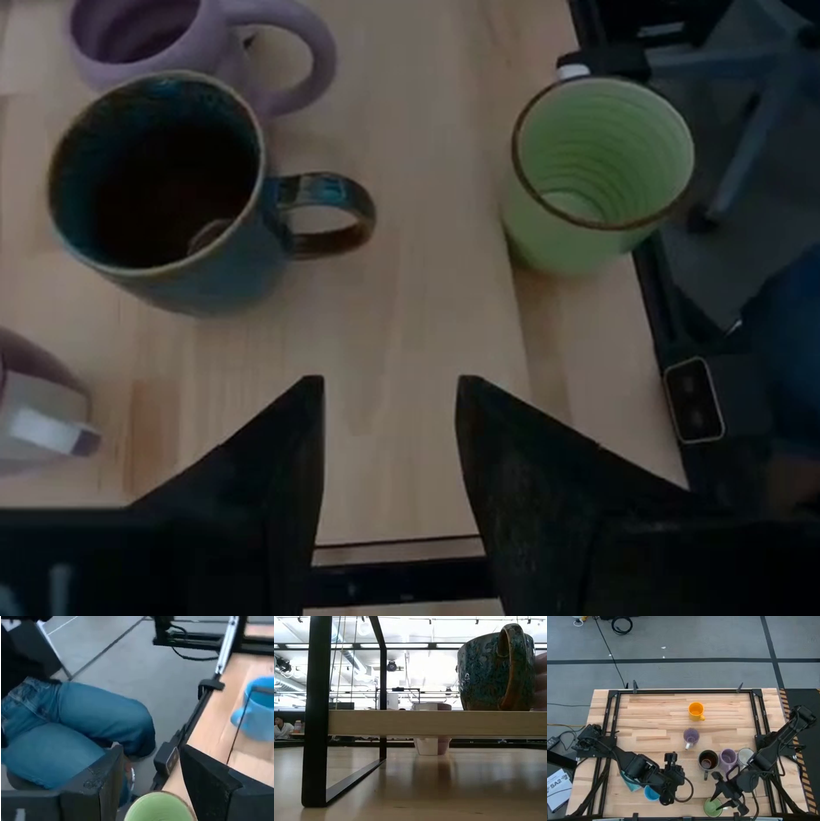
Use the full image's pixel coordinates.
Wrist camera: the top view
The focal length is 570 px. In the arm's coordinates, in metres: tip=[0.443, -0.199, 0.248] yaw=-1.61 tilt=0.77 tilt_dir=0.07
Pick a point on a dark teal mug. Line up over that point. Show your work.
Dark teal mug: pixel (165, 188)
Where the gripper would land: (411, 501)
Error right in the picture ≈ -0.121 m
Error up in the picture ≈ 0.149 m
Picture right, in the arm's axes = (cos(yaw), sin(yaw)) = (cos(-1.61), sin(-1.61)) = (-0.039, -0.999)
Picture up, in the arm's axes = (-sin(yaw), cos(yaw)) = (0.999, -0.039)
Move = error right · picture right + error up · picture up = -0.121 · (-0.039, -0.999) + 0.149 · (0.999, -0.039) = (0.154, 0.115) m
New position = tip + move = (0.443, -0.199) + (0.154, 0.115) = (0.597, -0.084) m
Distance to move = √(0.154² + 0.115²) = 0.192 m
Lined up to begin with (within 0.02 m)? 0.192 ≥ 0.02, so no
